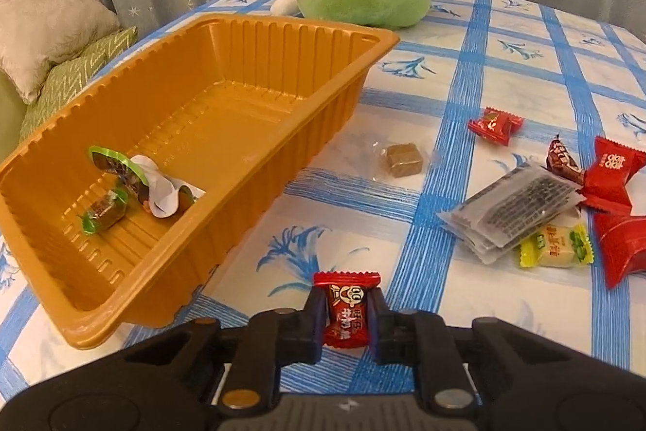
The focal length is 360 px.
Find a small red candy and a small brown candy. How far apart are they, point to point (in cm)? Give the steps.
Small red candy: at (348, 329), depth: about 13.6 cm
Small brown candy: at (404, 158), depth: about 23.3 cm
Difference in the image plane: about 8.7 cm
Depth difference = 23.3 - 13.6 = 9.7 cm
Total distance = sqrt(difference in the image plane^2 + depth difference^2) = sqrt(8.7^2 + 9.7^2) = 13.0 cm
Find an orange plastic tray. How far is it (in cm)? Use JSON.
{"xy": [231, 101], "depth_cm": 31.0}
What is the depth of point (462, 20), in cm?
42.5
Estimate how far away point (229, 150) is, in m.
0.264
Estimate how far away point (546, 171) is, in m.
0.202
